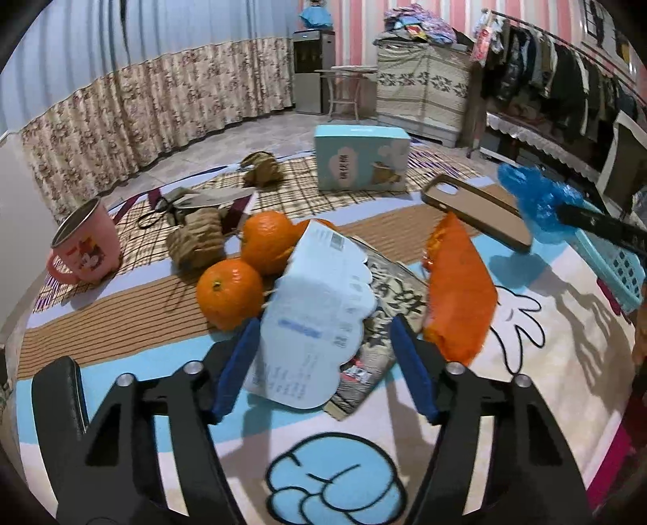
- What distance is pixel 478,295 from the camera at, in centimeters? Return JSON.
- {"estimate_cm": 15.9}
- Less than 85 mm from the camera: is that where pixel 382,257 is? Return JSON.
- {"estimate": false}
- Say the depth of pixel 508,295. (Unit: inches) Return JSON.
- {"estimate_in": 6.8}
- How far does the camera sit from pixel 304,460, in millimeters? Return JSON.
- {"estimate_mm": 100}
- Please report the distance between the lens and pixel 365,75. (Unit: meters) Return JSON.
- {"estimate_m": 1.994}
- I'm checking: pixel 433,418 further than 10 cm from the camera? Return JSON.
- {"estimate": false}
